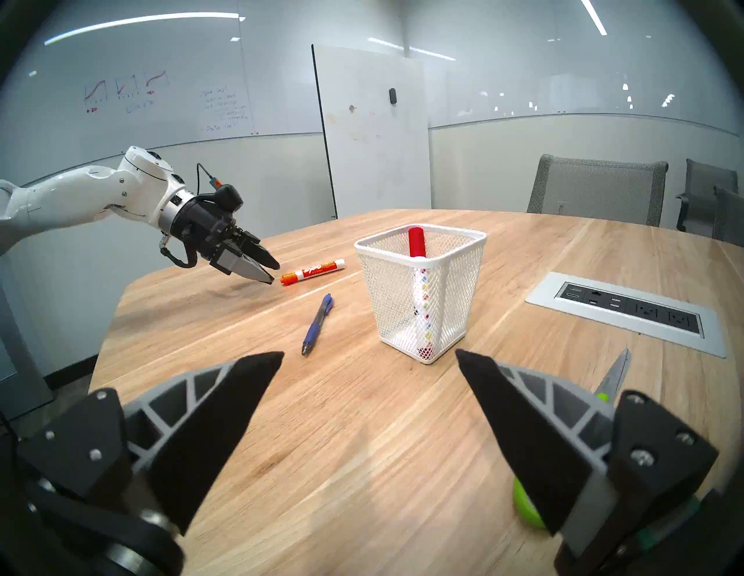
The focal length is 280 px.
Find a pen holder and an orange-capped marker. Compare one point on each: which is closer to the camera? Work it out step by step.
Pen holder: at (422, 297), depth ≈ 22.6 cm
Orange-capped marker: at (300, 275), depth ≈ 49.2 cm
Depths: 22.6 < 49.2
Closer: pen holder
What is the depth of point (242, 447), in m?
0.20
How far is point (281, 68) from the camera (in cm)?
186.7
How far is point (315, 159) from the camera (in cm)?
223.1
